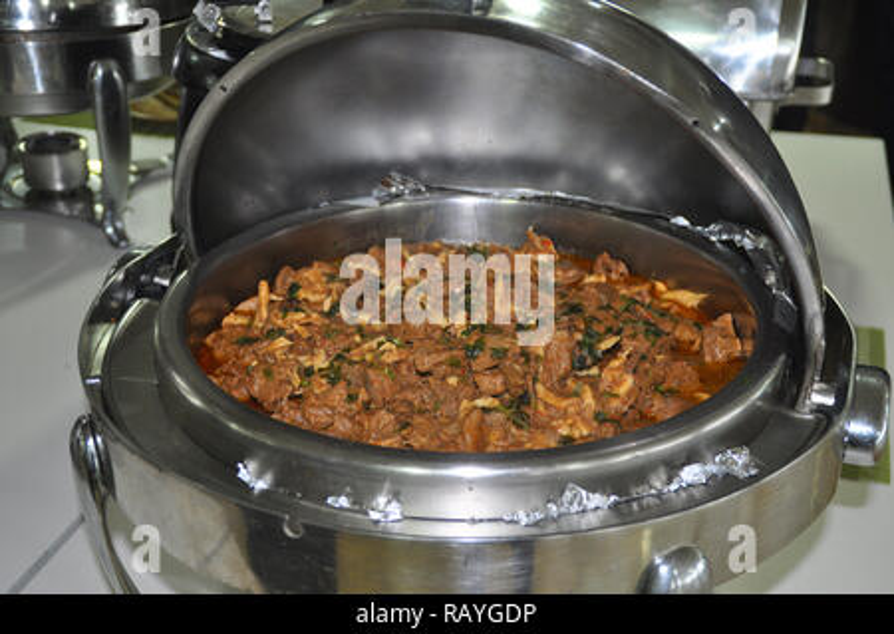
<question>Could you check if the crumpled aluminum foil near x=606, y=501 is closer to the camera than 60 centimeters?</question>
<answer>no</answer>
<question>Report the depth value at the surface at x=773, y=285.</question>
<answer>110.7 centimeters</answer>
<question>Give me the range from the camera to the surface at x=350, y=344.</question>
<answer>109.5 centimeters</answer>
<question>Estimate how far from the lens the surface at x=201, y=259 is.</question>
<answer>113.7 centimeters</answer>
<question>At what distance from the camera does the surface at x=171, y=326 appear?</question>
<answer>105.4 centimeters</answer>
